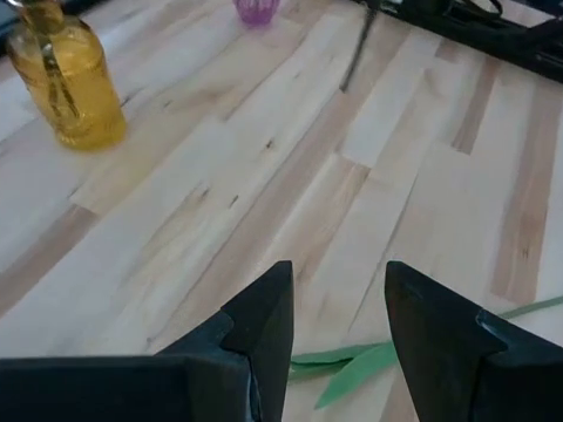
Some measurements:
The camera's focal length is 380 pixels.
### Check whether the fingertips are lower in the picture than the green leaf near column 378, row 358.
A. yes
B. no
B

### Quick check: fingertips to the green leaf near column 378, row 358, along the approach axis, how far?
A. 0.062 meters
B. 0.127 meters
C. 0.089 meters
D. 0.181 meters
B

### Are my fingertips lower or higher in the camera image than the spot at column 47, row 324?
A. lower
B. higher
B

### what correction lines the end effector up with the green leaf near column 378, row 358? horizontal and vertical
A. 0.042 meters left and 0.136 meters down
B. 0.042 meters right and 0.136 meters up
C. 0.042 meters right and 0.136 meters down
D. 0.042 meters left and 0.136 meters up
C

